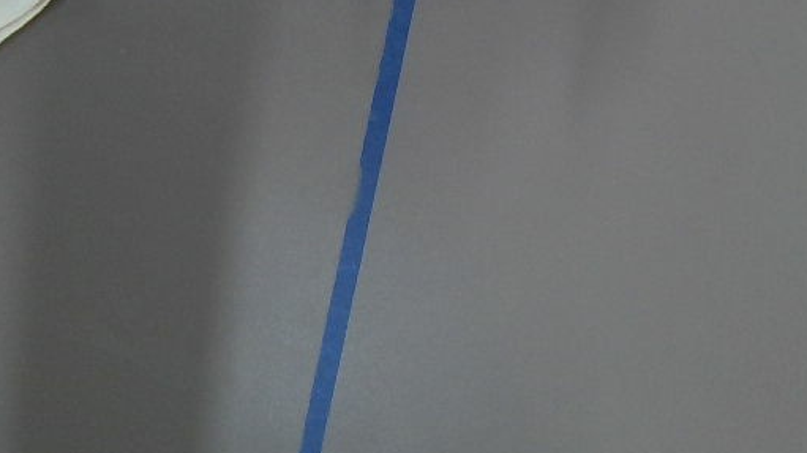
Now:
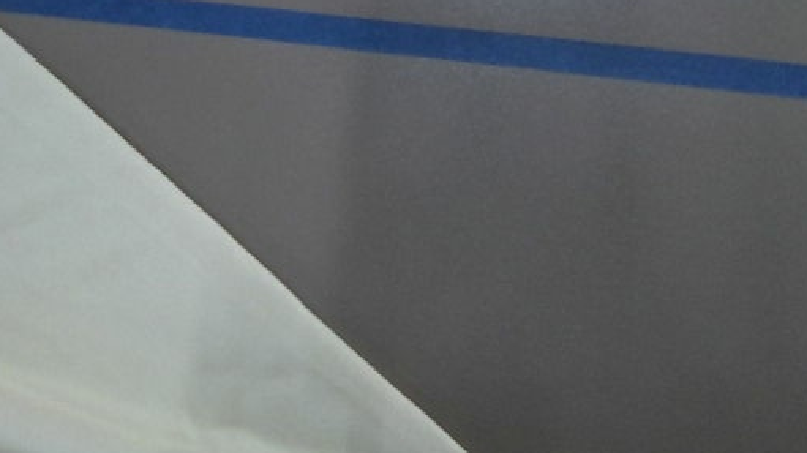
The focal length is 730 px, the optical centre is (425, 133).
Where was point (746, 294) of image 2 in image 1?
out of view
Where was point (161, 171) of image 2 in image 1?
out of view
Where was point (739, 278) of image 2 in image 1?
out of view
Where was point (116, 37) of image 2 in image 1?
out of view
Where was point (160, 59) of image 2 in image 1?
out of view
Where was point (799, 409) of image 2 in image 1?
out of view
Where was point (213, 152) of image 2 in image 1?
out of view
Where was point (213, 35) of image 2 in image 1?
out of view
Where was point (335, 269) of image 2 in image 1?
out of view
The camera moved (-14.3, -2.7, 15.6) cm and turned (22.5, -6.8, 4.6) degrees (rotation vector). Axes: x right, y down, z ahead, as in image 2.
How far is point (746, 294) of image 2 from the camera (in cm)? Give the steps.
Same point in image 1: out of view, so can't triangulate
Depth by eye ≈ 18.3 cm
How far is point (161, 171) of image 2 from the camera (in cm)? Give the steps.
Same point in image 1: out of view, so can't triangulate
Depth by eye ≈ 20.0 cm
